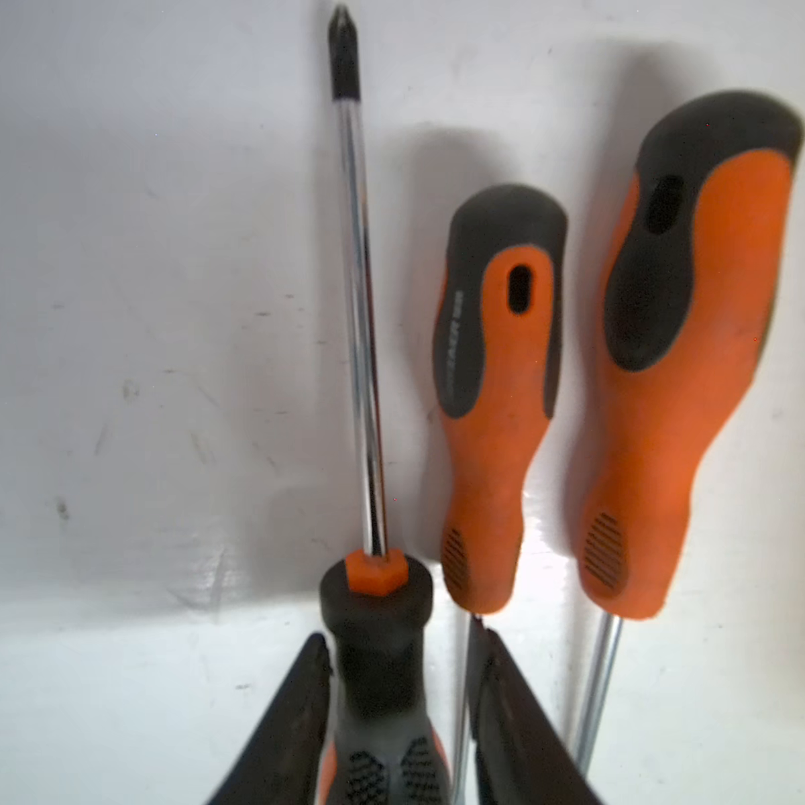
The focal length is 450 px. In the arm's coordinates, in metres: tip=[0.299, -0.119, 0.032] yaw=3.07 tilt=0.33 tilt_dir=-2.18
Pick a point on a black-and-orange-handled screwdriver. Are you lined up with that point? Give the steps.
Black-and-orange-handled screwdriver: at (378, 669)
Going straight down, the gripper lands at: (399, 650)
Gap right in the picture ~ -0.005 m
Gap up in the picture ~ 0.000 m
Picture right, in the arm's axes = (cos(yaw), sin(yaw)) = (cos(3.07), sin(3.07)) = (-0.997, 0.072)
Picture up, in the arm's axes = (-sin(yaw), cos(yaw)) = (-0.072, -0.997)
Move = gap right * picture right + gap up * picture up = -0.005 * (-0.997, 0.072) + 0.000 * (-0.072, -0.997) = (0.005, 0.000) m
Goal = tip + move = (0.299, -0.119) + (0.005, 0.000) = (0.304, -0.119) m
Distance to move = sqrt(0.005**2 + 0.000**2) = 0.005 m
Lined up (within 0.02 m)? 0.005 < 0.02, so yes
